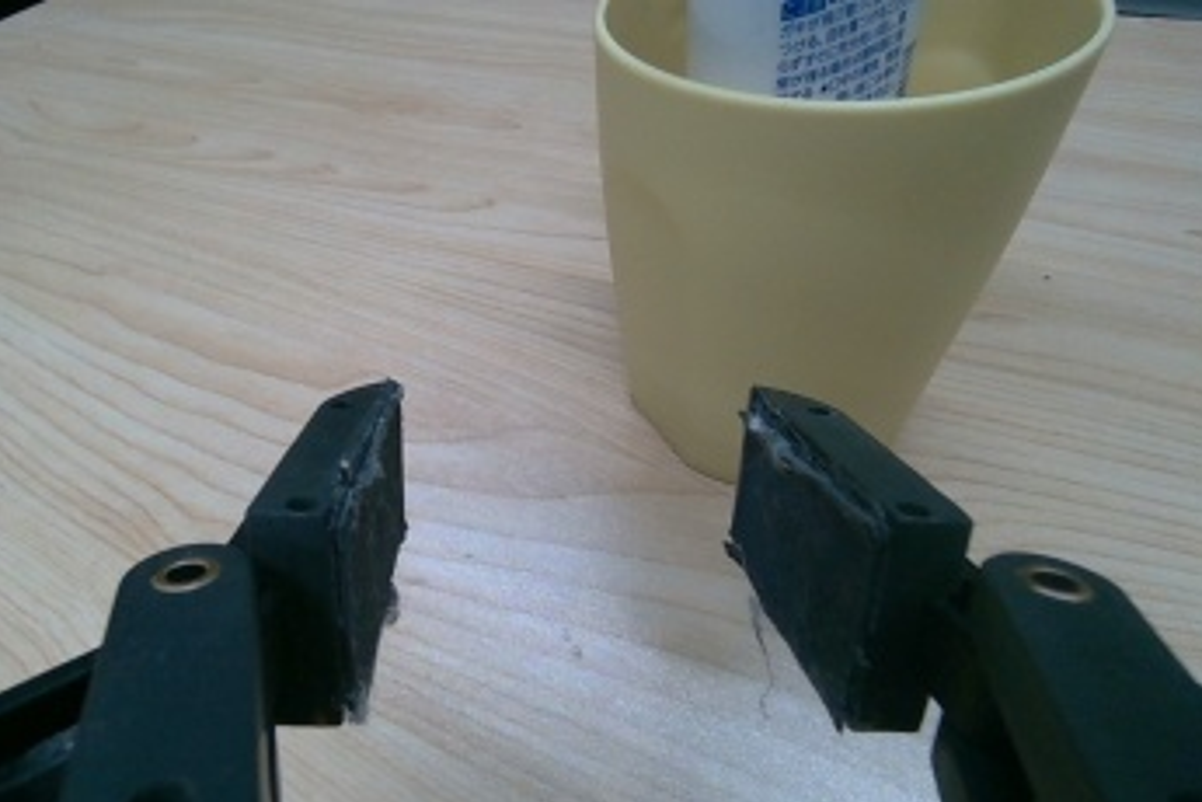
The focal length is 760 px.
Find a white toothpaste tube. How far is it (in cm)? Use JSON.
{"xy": [775, 47], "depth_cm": 11.6}
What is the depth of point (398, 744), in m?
0.154
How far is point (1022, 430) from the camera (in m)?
0.190
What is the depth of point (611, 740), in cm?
15.0
